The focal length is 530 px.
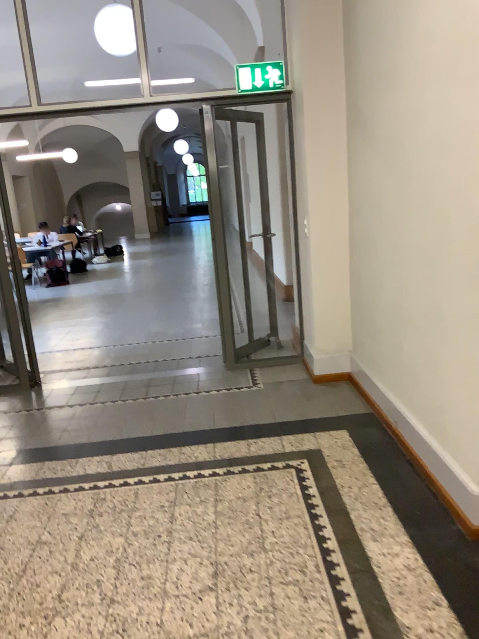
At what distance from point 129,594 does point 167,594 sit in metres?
0.14

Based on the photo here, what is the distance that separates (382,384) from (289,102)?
2.25 metres

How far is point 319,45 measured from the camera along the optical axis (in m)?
3.59

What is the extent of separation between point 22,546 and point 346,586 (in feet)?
4.63

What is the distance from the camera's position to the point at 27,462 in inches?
123

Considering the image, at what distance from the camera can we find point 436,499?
7.93ft

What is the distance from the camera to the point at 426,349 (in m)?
2.54

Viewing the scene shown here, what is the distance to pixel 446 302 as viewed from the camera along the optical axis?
2.29m

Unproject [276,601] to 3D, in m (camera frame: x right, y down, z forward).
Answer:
(0.14, 1.05, 1.93)

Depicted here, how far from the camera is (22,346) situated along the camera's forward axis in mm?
4406

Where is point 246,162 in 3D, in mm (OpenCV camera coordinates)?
(67, -1180, 4168)

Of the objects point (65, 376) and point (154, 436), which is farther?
point (65, 376)

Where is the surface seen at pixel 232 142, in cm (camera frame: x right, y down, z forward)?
(-5, -131, 409)

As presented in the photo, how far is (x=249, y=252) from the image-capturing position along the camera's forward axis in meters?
4.36

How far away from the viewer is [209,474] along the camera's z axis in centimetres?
282

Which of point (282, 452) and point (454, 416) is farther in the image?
point (282, 452)

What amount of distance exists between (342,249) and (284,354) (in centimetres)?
116

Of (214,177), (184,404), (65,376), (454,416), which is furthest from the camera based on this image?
(65,376)

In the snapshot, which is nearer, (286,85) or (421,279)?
(421,279)

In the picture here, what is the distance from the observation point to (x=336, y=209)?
12.4 feet

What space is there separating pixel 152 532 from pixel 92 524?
0.31 meters

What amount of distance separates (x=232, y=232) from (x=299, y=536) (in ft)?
8.57

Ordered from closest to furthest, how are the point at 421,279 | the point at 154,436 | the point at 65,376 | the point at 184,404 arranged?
1. the point at 421,279
2. the point at 154,436
3. the point at 184,404
4. the point at 65,376
